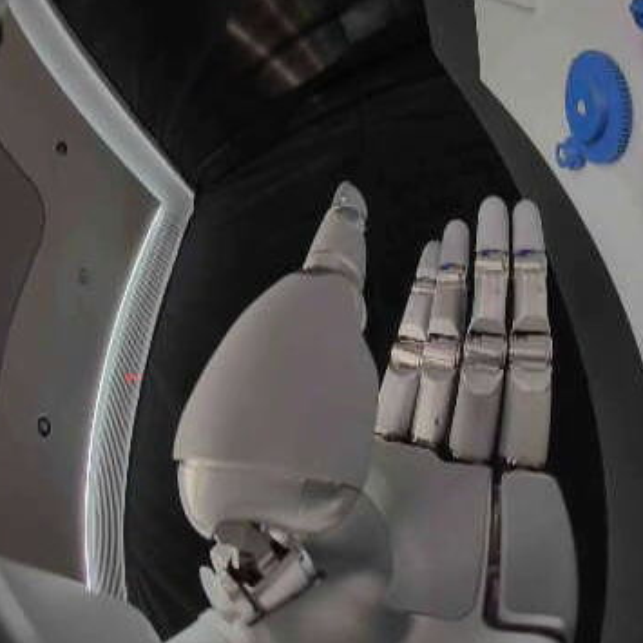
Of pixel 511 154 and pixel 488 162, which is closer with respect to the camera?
pixel 511 154

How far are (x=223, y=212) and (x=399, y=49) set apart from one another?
1189mm

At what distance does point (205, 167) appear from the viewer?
1.512 m

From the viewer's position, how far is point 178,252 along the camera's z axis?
1587 mm

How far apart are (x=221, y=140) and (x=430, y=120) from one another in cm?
124.0

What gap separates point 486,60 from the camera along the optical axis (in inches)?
7.24

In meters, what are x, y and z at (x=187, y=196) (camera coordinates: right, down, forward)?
(-1.063, -0.743, 1.665)

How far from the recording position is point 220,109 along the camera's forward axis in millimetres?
1156

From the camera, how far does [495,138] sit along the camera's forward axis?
0.780 feet

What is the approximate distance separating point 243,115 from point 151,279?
104.0 centimetres

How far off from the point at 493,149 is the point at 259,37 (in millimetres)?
1101

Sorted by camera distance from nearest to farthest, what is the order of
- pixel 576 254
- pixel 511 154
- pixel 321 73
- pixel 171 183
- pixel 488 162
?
pixel 576 254, pixel 511 154, pixel 488 162, pixel 321 73, pixel 171 183

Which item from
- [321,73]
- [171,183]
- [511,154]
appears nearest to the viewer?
[511,154]

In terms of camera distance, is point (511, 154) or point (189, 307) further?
point (189, 307)

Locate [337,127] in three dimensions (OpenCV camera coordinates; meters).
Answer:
(0.058, -0.756, 1.041)

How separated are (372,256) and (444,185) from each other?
31.6 centimetres

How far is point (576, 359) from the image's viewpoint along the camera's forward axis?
0.330 metres

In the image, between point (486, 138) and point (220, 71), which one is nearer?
point (486, 138)

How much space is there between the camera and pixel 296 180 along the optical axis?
3.555ft

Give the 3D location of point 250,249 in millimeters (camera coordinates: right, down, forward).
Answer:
(-337, -266, 1111)

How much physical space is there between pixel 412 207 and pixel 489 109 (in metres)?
0.511

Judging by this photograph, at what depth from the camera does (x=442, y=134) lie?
2.399ft

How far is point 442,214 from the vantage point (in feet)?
2.174
